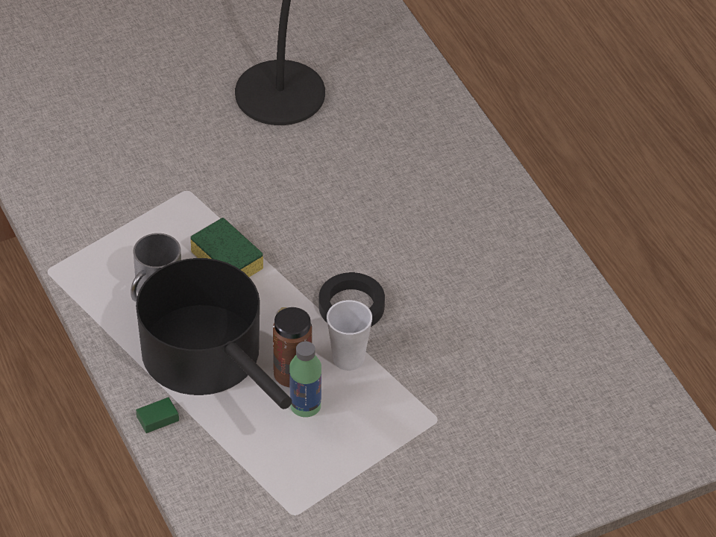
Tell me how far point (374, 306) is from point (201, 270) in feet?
0.965

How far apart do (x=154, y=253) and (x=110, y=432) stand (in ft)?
2.846

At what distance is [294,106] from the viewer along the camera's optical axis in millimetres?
4406

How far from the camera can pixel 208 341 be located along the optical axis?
13.288 feet

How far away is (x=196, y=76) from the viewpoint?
4.480 m

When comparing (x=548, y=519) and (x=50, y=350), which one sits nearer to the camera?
(x=548, y=519)

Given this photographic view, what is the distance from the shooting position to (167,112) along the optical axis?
4416mm

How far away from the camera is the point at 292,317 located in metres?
3.911

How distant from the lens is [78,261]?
13.682ft

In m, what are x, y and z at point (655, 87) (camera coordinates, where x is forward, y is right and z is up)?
(5.598, 0.680, 0.413)

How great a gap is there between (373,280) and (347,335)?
206mm

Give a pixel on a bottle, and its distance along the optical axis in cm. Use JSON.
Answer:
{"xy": [306, 381], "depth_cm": 388.4}

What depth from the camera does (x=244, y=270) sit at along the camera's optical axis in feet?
13.538

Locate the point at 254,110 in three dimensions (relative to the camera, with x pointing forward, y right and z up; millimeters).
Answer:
(4398, -185, 284)

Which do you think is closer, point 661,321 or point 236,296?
point 236,296

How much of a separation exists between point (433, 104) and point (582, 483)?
34.68 inches

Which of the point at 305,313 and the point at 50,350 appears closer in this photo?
the point at 305,313

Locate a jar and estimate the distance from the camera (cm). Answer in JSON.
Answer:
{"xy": [287, 340], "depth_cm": 390.1}

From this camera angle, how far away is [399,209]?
4.263 meters
